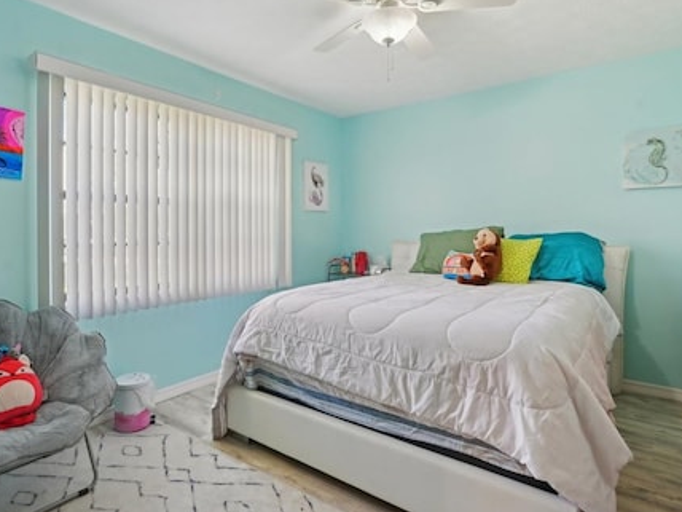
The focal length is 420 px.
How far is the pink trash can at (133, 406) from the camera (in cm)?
240.4
